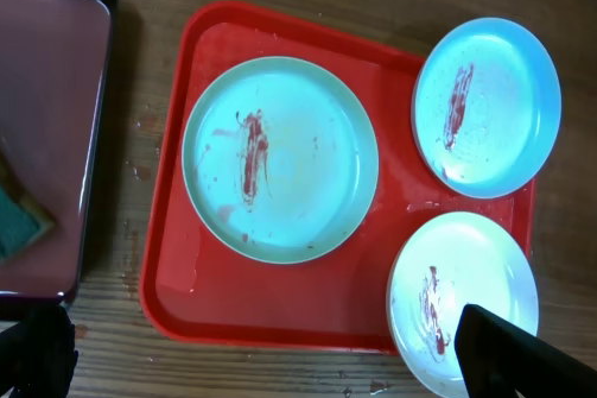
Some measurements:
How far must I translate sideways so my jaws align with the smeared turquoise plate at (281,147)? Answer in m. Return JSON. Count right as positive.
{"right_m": 0.016}

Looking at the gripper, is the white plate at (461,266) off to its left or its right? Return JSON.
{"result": "right"}

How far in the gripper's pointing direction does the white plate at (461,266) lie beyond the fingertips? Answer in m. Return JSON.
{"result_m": 0.267}

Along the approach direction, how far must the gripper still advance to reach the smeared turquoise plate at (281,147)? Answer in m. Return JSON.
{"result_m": 0.272}

